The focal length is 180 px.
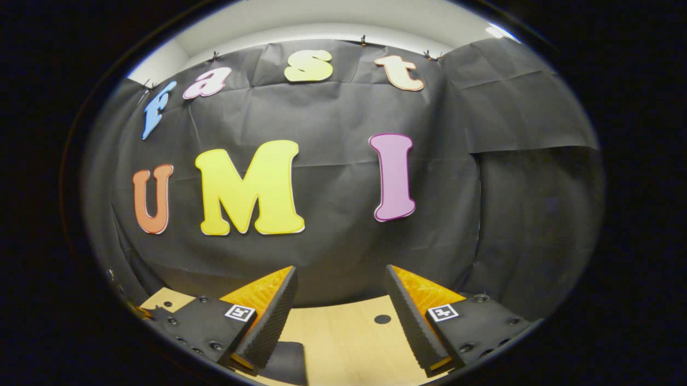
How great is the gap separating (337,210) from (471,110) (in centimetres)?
82.2

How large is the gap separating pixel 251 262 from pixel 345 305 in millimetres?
369

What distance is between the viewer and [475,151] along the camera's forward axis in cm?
61.7

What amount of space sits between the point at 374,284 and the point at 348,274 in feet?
0.376

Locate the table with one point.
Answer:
[347,335]

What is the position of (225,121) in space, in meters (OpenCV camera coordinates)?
(-0.422, -0.298, 0.477)

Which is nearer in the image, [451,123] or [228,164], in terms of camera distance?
[228,164]

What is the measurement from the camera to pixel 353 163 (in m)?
0.556

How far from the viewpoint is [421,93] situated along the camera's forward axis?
0.628 m

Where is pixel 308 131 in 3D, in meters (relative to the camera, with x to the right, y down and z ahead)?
(-0.115, -0.233, 0.544)

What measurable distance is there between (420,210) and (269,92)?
2.512 feet

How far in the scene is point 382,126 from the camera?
0.587 meters

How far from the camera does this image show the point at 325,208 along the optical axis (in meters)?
0.530

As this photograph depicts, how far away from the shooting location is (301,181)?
1.712 ft

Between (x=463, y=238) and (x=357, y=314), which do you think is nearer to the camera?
(x=357, y=314)

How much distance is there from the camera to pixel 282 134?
0.523 meters

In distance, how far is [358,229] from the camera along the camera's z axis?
543 mm
